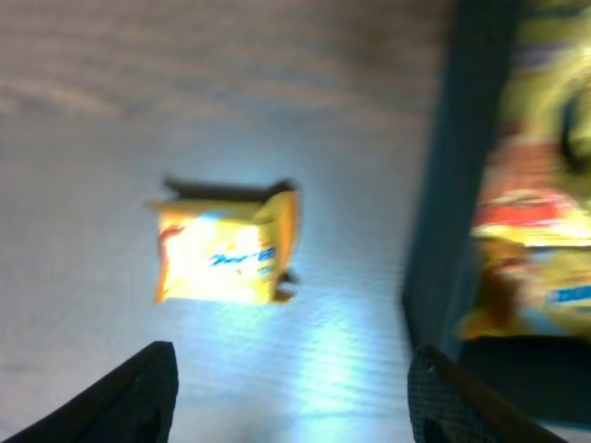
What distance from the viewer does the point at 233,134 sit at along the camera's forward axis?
208 mm

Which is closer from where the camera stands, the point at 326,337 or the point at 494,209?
the point at 494,209

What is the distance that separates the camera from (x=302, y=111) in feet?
0.657

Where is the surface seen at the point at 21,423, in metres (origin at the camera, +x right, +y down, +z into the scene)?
(-0.213, 0.158, 0.304)

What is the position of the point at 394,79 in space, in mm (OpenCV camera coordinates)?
(47, -68, 190)

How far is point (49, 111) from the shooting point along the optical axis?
0.217 meters

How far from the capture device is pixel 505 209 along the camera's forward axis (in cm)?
16.7

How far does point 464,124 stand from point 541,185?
3.7 centimetres

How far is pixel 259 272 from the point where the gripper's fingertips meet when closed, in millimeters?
114

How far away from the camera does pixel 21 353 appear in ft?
0.917

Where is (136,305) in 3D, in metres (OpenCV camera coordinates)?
(-0.102, 0.054, 0.252)

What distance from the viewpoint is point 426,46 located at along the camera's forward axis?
18.4 centimetres

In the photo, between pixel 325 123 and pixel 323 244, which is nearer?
pixel 325 123

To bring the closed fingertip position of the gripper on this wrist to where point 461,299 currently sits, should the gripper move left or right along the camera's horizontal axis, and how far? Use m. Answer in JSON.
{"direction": "right", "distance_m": 0.061}

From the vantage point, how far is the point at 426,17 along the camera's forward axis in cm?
18.0

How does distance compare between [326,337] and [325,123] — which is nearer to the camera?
[325,123]

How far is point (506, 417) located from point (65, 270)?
0.260 meters

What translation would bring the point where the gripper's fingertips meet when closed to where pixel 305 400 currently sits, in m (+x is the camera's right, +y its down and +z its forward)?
(0.009, 0.083, 0.165)

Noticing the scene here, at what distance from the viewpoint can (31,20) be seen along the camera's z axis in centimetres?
20.2

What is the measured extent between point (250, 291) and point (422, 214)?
0.320ft

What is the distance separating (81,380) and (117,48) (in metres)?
0.226

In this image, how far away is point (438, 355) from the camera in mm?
85

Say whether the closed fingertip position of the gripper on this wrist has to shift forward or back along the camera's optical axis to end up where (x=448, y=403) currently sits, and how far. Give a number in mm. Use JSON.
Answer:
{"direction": "back", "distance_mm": 22}

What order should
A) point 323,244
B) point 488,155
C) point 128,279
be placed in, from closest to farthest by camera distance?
point 488,155 → point 323,244 → point 128,279

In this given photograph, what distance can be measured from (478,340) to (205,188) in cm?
15.9

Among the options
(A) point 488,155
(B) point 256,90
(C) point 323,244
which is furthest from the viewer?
(C) point 323,244

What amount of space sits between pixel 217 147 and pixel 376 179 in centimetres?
8.5
